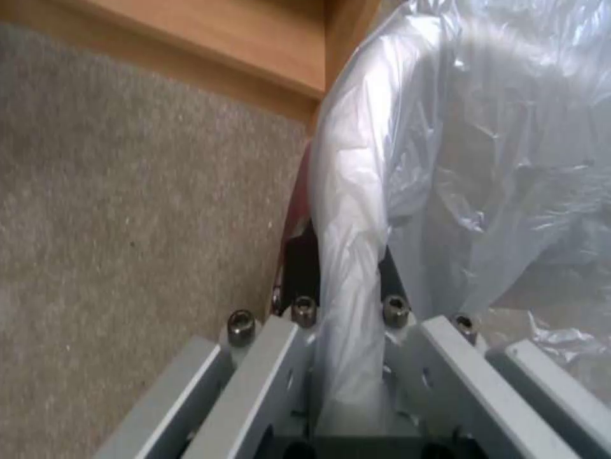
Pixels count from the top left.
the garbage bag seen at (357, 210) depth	10.6 cm.
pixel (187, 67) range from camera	36.9 cm.
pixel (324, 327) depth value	9.8 cm.
